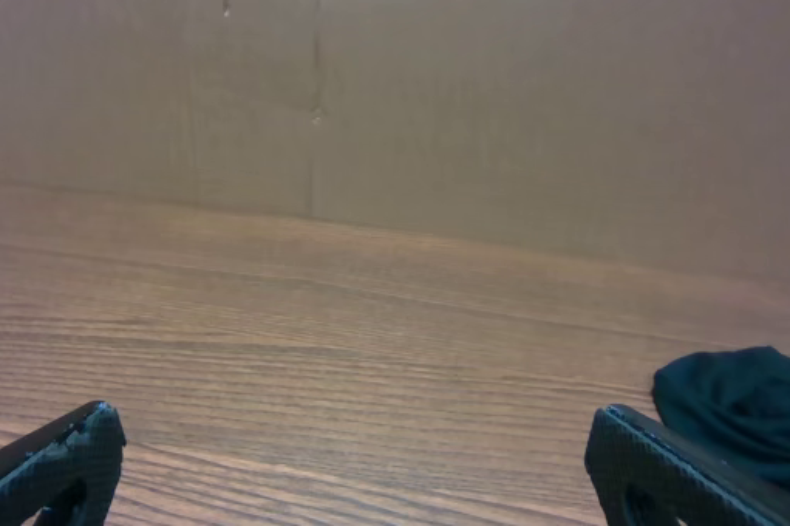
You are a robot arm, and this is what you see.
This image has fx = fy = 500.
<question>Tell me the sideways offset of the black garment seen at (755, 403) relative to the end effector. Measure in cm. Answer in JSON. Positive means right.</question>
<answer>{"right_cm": 28.9}</answer>
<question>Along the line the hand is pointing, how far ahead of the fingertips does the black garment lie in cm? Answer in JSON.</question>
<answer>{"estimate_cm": 21.0}</answer>
